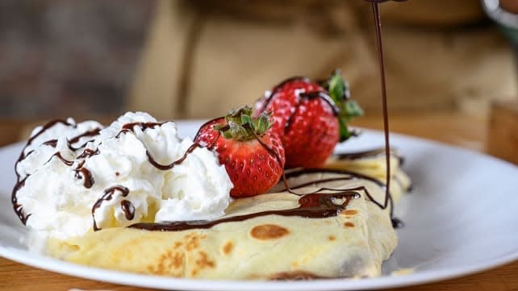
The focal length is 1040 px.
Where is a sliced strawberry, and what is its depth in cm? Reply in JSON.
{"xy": [245, 151], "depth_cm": 44.7}
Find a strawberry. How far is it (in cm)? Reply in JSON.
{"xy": [310, 118], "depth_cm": 51.2}
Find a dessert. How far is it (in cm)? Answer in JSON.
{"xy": [174, 221], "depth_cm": 42.5}
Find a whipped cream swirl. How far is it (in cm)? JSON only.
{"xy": [116, 176], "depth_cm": 42.7}
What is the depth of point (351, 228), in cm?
41.7
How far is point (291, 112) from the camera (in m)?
0.514
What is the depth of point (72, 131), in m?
0.492
